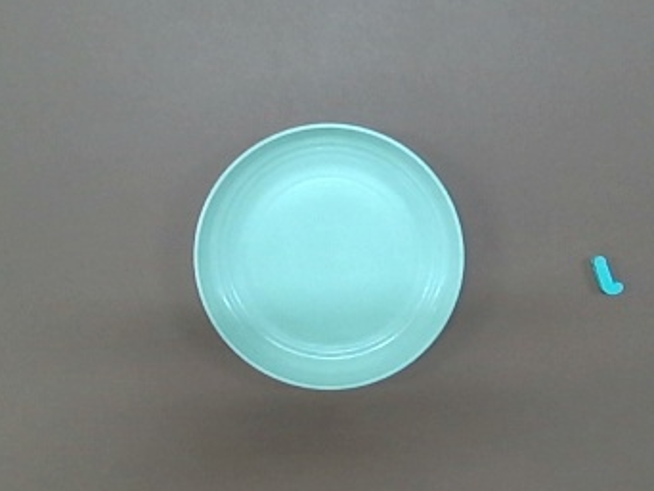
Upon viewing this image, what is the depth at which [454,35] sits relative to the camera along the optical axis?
54.4 cm

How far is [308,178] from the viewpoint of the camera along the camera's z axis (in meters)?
0.556

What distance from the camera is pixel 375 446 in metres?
0.588

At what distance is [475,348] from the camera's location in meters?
0.576

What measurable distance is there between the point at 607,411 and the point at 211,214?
345 millimetres

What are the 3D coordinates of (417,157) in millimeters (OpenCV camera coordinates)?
(65, -63, 530)

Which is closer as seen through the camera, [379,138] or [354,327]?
[379,138]

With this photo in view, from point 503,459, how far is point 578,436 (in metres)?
0.062

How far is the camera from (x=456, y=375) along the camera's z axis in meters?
0.580

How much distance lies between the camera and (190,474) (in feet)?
1.951

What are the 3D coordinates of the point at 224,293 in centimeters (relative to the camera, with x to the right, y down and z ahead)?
(-7.7, 3.6, 56.0)

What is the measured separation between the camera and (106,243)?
22.46 inches

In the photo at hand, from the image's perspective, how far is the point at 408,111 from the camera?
553 millimetres

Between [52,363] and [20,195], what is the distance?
13.4cm

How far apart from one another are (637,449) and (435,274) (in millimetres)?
222

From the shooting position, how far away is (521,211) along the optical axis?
1.841 ft

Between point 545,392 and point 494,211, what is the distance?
151mm

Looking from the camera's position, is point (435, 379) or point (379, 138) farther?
point (435, 379)

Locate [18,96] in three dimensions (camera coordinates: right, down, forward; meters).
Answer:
(-0.231, -0.111, 0.556)

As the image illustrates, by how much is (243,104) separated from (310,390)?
0.745 feet
